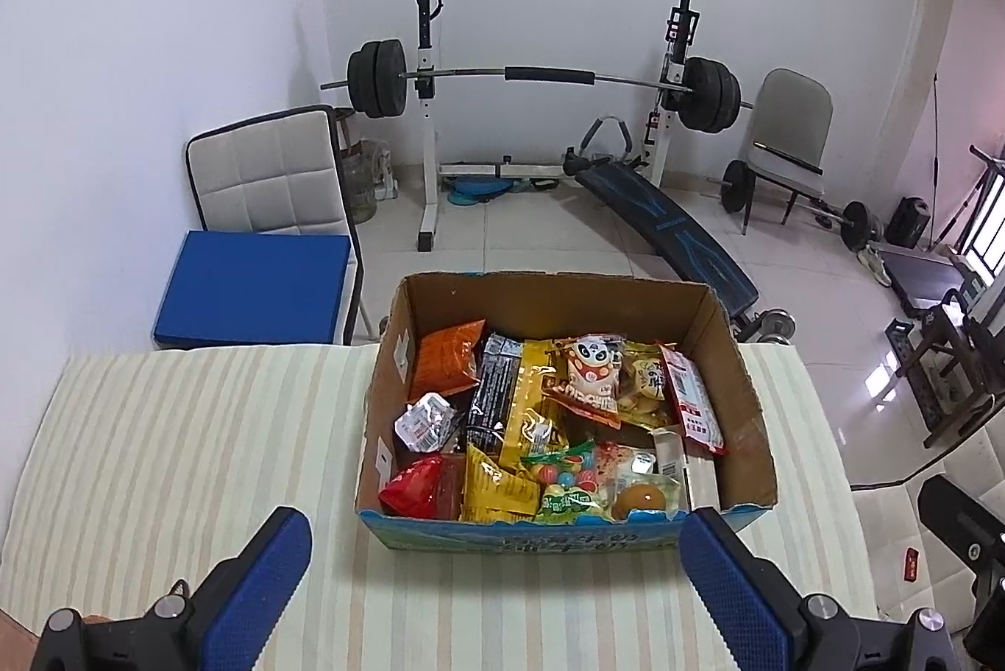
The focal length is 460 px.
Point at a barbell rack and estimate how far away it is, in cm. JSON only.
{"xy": [541, 75], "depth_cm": 146.5}
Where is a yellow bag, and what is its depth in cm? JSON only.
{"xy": [494, 486], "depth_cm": 35.1}
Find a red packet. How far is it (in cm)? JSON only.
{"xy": [694, 404], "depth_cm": 39.3}
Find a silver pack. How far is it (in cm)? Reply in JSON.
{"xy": [428, 423], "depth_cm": 41.5}
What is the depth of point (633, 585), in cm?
35.5
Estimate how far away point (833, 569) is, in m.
0.34
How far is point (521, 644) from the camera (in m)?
0.33
